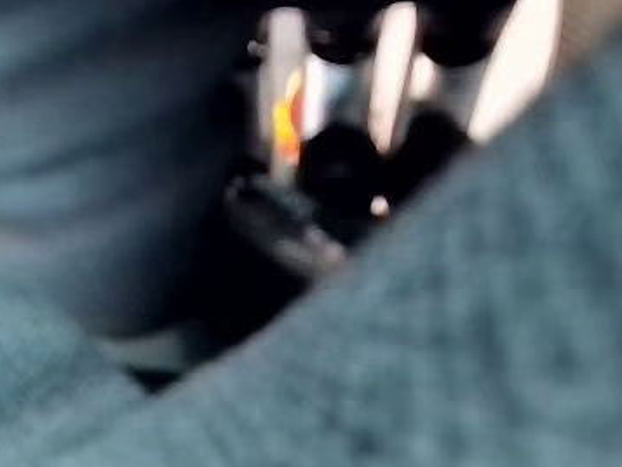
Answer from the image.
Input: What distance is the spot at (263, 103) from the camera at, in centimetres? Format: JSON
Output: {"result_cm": 8.6}
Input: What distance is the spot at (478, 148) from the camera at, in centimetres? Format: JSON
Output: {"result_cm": 7.5}
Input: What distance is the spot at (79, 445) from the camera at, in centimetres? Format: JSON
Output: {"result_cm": 6.4}
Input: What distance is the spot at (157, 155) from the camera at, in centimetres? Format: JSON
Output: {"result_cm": 6.7}
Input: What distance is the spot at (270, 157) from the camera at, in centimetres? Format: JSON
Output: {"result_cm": 9.9}
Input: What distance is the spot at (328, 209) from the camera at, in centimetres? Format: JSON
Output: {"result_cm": 10.4}
